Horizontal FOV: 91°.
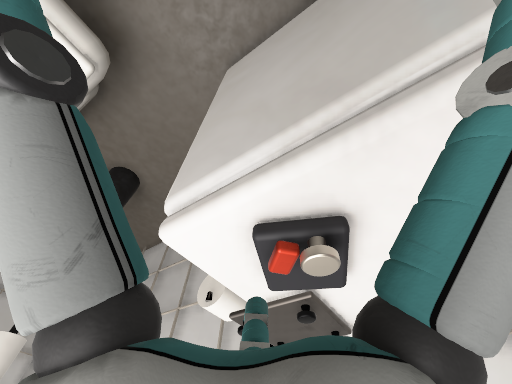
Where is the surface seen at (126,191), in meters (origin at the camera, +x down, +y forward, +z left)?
(-0.003, 1.378, 0.703)

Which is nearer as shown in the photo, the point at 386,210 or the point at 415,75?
the point at 415,75

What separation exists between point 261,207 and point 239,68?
722 mm

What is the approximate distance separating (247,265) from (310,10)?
845mm

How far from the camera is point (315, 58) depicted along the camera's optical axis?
1.555ft

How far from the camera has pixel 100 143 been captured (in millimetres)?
1345

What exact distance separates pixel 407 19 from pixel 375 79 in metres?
0.14

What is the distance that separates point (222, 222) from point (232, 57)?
90.5cm

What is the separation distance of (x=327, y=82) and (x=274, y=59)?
0.36m

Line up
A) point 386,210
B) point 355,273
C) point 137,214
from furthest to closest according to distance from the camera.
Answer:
point 137,214 → point 355,273 → point 386,210

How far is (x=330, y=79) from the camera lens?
0.37 m

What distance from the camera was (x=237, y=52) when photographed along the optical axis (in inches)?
40.57

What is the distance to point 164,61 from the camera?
1.07 m

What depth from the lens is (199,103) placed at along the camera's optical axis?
1.18 m

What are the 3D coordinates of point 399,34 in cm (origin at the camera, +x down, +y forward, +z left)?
(-20.8, 33.5, -19.0)

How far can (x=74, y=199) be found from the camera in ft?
0.14

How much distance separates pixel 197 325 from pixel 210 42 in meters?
1.19

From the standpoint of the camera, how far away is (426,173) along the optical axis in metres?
0.29

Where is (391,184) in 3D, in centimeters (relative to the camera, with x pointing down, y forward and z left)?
(-0.9, 30.6, -16.3)

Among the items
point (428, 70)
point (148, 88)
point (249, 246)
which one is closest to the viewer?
point (428, 70)

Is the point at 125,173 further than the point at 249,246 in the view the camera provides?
Yes

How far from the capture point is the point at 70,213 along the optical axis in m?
0.04

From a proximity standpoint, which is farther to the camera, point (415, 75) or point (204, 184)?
point (204, 184)
